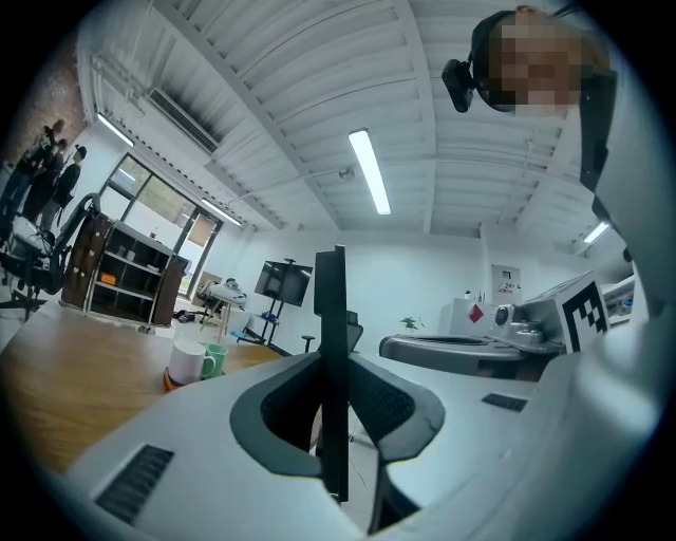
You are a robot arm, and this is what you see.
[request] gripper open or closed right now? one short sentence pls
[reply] The gripper is open.
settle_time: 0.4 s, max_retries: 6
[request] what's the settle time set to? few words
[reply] 0.4 s
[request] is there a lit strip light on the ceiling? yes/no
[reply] Yes, there is.
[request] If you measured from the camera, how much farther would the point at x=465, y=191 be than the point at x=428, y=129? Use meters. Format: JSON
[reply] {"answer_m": 0.66}
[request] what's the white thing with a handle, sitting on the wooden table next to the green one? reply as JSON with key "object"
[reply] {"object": "mug"}
